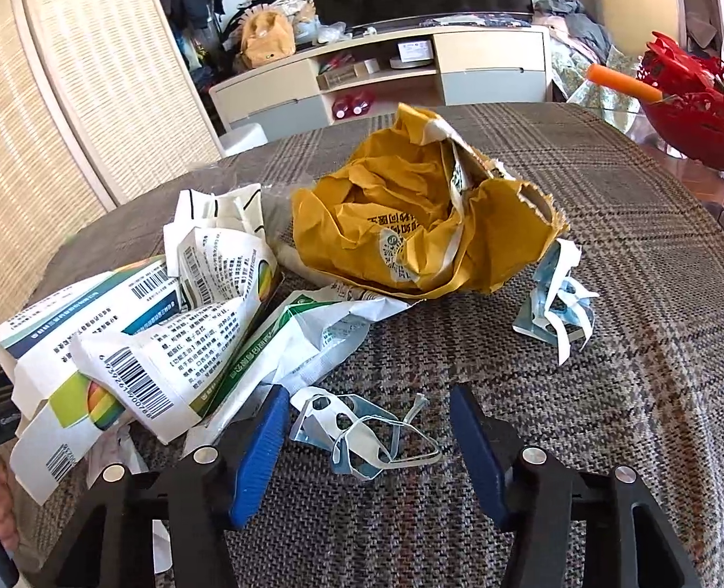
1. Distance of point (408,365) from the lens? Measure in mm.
About 143 mm.
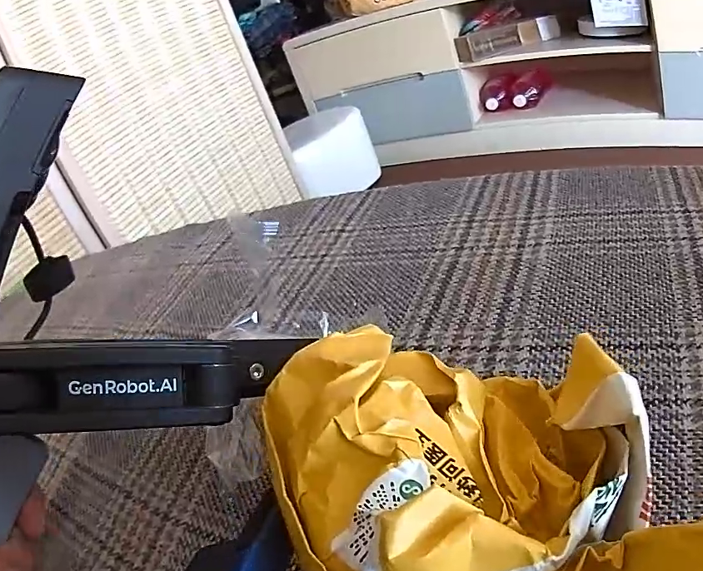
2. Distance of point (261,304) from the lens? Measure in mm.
About 304 mm.
